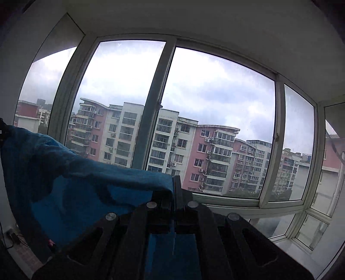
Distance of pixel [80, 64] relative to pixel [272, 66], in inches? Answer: About 61.0 inches apart.
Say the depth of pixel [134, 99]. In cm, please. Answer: 73.9 centimeters, roughly.
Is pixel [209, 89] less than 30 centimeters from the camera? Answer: nope
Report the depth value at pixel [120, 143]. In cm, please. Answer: Depth: 74.6 centimeters.
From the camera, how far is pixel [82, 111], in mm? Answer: Approximately 745 millimeters.
